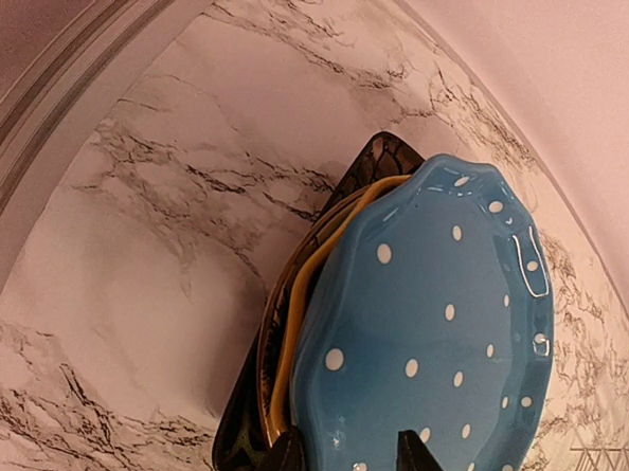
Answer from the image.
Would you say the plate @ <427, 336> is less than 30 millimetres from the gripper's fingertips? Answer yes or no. No.
